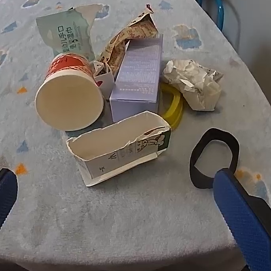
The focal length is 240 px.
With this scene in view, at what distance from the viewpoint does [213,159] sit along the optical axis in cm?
24.3

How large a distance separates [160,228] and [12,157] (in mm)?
172

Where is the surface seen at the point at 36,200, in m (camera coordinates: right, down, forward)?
(-0.093, 0.065, 0.216)

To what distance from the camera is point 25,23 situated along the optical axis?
45.3 centimetres

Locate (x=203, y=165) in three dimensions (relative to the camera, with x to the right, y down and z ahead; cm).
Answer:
(6.8, 3.1, 23.9)

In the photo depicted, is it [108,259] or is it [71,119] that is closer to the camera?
[108,259]

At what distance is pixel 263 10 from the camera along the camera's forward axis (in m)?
0.684

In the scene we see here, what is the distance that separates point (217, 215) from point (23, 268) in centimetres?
19.0

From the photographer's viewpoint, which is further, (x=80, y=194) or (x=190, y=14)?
(x=190, y=14)

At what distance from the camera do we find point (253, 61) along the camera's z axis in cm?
82.8

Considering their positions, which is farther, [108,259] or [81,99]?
[81,99]

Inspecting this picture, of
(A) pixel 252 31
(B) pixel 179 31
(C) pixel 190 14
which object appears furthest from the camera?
(A) pixel 252 31

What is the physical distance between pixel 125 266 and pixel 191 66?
0.211 meters

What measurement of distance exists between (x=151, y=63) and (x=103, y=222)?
17.1 cm

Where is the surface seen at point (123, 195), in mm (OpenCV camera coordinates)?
(-11, 55, 222)

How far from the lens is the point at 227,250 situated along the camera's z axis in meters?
0.192

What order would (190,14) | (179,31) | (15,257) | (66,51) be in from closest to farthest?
(15,257), (66,51), (179,31), (190,14)

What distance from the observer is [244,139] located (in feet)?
0.844

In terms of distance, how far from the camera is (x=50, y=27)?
0.815 ft

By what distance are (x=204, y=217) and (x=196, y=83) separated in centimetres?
13.8

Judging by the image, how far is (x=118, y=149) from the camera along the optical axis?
200mm

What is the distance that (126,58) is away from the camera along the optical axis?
0.890 feet

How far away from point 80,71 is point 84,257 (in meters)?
0.177
